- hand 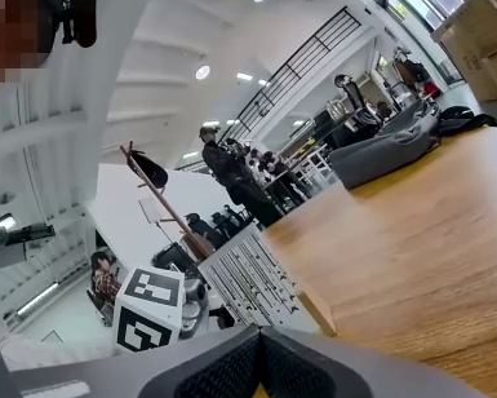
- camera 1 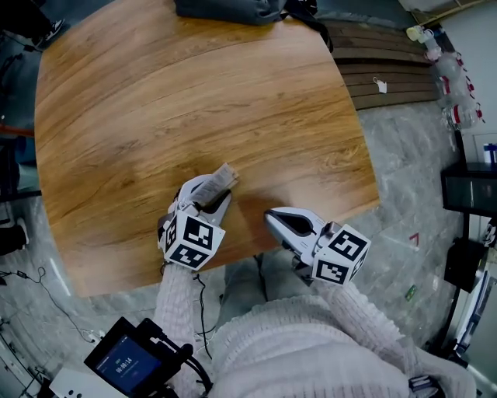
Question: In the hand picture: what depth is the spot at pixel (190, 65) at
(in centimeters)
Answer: 543

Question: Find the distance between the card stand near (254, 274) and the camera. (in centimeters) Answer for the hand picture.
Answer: 20

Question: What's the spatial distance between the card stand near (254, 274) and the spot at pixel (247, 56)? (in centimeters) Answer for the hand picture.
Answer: 752

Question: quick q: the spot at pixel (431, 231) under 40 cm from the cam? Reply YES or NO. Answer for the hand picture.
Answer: YES.

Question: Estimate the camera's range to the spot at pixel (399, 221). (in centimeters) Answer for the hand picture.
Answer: 25

